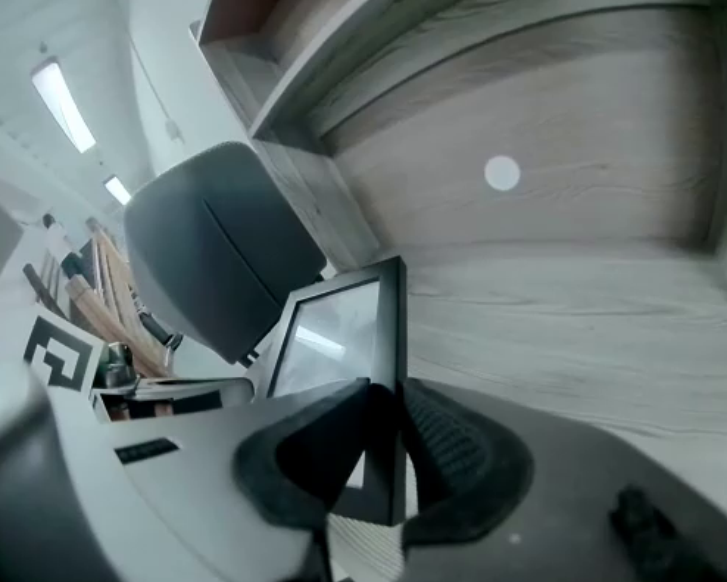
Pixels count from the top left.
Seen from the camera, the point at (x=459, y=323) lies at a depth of 10.1in.
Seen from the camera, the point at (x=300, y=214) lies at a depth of 15.5in.
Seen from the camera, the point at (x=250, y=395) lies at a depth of 7.5in.
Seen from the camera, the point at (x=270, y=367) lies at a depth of 6.1in.
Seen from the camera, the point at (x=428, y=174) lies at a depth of 12.5in.
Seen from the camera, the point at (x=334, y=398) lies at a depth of 3.7in.
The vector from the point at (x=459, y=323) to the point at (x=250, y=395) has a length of 9.4in.
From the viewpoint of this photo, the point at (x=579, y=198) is 7.7in away.
